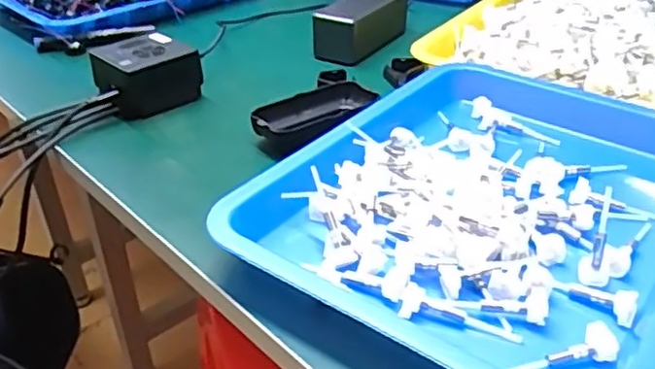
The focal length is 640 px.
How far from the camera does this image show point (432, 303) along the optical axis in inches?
14.21

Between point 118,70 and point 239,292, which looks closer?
point 239,292

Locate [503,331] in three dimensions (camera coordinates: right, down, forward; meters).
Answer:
(0.096, 0.080, 0.350)

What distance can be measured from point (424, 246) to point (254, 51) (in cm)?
39.9

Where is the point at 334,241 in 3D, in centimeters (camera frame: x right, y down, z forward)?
(0.4, 3.5, 39.4)

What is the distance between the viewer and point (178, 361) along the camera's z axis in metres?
1.29

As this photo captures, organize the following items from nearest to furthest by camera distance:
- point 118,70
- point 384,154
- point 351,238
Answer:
point 351,238
point 384,154
point 118,70

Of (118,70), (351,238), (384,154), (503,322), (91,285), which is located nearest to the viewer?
(503,322)

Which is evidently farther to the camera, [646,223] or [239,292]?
[646,223]

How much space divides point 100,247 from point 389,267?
2.779 ft

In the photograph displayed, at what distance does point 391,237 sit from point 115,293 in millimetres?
886

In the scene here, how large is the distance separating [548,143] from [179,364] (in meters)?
0.99

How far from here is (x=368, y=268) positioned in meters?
0.38

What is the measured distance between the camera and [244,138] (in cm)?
55.1

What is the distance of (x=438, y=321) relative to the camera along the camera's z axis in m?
0.36

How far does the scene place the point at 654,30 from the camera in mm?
638

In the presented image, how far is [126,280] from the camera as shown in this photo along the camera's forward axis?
45.68 inches

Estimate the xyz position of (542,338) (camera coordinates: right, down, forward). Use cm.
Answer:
(11.6, 8.3, 34.5)

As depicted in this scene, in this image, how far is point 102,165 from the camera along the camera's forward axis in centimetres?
50.6

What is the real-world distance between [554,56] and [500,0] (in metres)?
0.16

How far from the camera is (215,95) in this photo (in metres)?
0.62

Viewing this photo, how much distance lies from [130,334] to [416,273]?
94.9 centimetres
